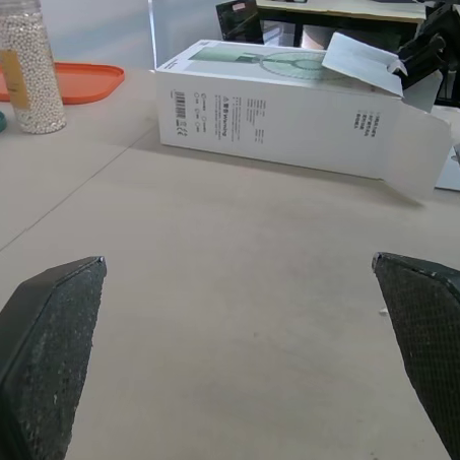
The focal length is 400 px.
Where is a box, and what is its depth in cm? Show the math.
Position in the image: (247, 101)
Edge pixels: (158, 69), (449, 131)
Size in pixels = √((449 - 158)² + (131 - 69)²) = 298 px
True size ≈ 27.6 cm
Depth = focal length × true size / size in pixels = 400 × 27.6 / 298 = 37.0 cm
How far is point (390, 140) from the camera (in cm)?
37.1
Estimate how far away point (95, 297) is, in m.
0.094
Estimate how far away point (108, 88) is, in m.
0.576
